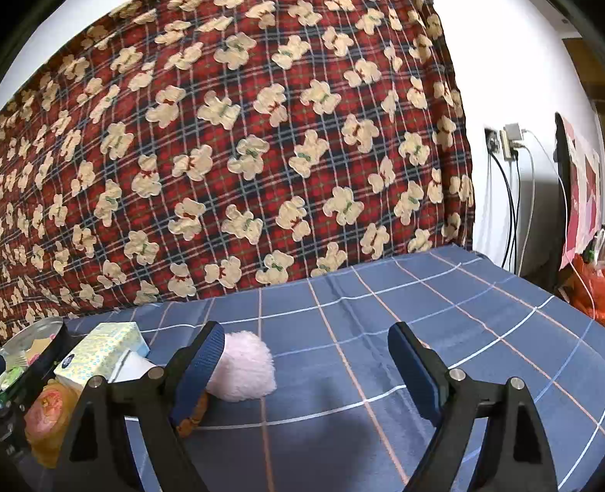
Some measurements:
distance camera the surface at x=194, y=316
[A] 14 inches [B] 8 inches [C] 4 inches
A
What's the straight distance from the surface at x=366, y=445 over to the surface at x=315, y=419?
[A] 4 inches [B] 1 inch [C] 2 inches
C
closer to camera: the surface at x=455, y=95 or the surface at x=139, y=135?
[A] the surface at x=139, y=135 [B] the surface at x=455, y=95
A
